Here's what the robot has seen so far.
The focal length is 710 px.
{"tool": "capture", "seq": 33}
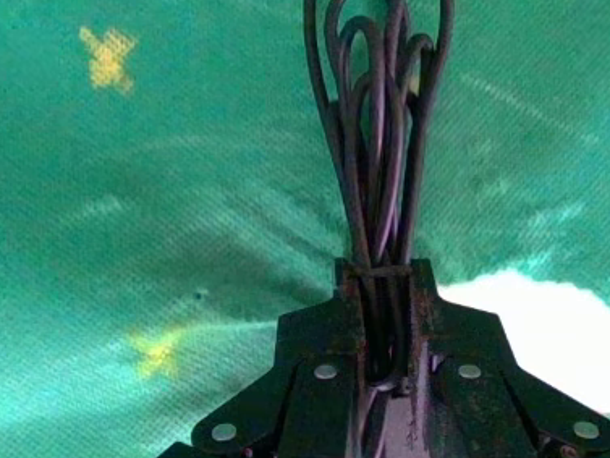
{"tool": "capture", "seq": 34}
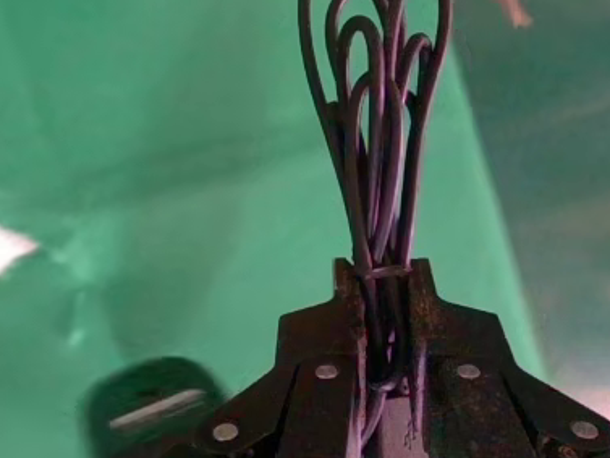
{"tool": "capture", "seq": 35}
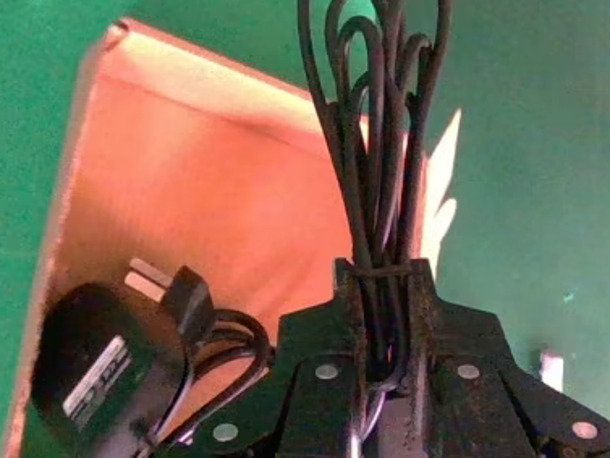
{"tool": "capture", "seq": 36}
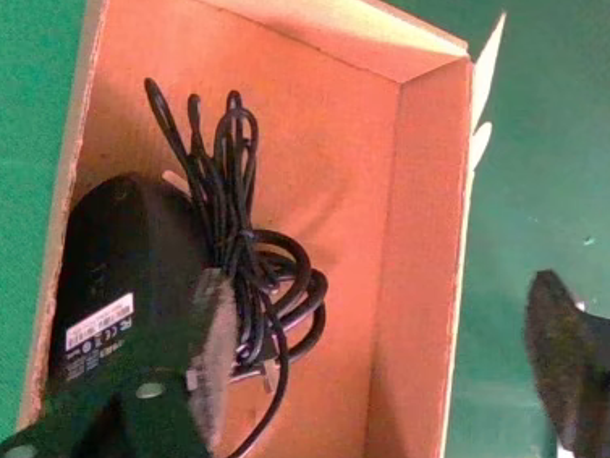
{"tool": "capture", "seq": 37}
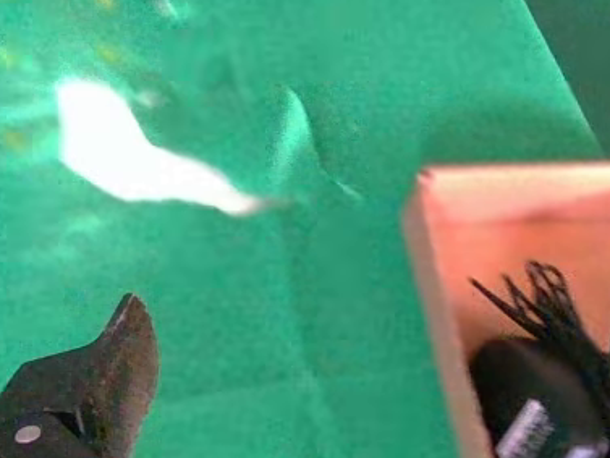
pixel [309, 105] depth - 49.1 cm
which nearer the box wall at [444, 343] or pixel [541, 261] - the box wall at [444, 343]
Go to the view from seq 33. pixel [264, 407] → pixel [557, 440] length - 4.3 cm
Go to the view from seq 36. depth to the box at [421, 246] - 35.6 cm
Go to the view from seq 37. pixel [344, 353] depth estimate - 38.3 cm
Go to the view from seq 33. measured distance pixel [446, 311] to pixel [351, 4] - 7.7 cm
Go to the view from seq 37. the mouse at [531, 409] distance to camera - 32.4 cm
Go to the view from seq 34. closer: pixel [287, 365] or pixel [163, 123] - pixel [287, 365]
